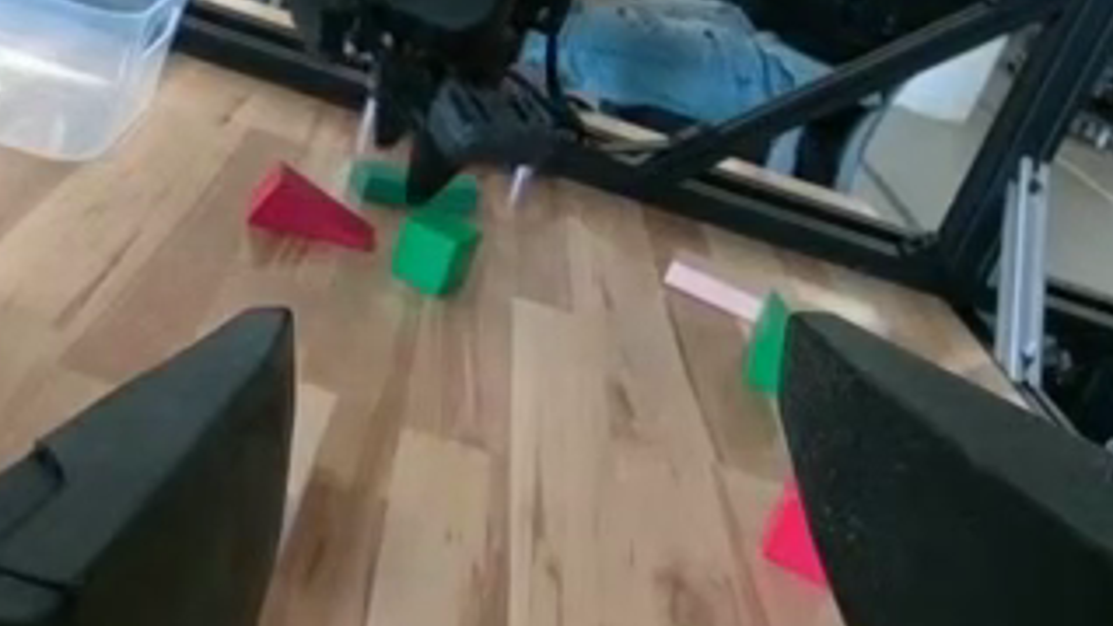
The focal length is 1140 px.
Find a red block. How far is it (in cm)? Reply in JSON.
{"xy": [295, 211], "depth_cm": 56.5}
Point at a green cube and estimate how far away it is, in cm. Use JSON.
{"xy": [435, 246], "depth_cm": 55.1}
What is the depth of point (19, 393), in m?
0.384
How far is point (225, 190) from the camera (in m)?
0.582
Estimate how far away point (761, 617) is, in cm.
40.0
